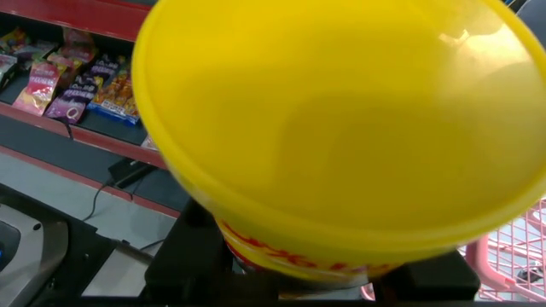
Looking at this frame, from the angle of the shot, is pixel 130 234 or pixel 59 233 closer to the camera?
pixel 59 233

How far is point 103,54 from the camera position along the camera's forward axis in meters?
0.87

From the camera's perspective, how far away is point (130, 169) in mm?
1105

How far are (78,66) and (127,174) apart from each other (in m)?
0.43

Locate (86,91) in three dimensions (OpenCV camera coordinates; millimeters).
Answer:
(-528, -177, 790)

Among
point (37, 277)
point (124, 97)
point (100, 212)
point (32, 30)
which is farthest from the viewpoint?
point (100, 212)

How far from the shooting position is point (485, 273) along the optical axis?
337 millimetres

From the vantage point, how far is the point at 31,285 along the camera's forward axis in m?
0.28

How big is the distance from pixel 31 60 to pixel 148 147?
0.54m

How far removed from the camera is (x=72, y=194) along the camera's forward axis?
1.18 metres

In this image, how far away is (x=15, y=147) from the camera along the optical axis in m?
1.23

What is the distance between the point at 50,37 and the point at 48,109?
33.7cm

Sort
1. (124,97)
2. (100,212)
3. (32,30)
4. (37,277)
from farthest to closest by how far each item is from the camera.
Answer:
1. (100,212)
2. (32,30)
3. (124,97)
4. (37,277)

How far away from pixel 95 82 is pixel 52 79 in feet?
0.39

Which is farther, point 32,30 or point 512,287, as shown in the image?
point 32,30

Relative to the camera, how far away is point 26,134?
1243 millimetres

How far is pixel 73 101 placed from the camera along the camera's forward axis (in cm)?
77.2

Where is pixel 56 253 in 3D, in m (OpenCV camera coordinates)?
(-0.231, 0.108, 0.298)

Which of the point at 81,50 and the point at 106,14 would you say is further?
the point at 81,50

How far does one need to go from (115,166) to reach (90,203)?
214 mm

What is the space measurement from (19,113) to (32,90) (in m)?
0.08

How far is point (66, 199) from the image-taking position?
117.4 centimetres

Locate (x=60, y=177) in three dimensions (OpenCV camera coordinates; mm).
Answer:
(-922, 105, 1211)
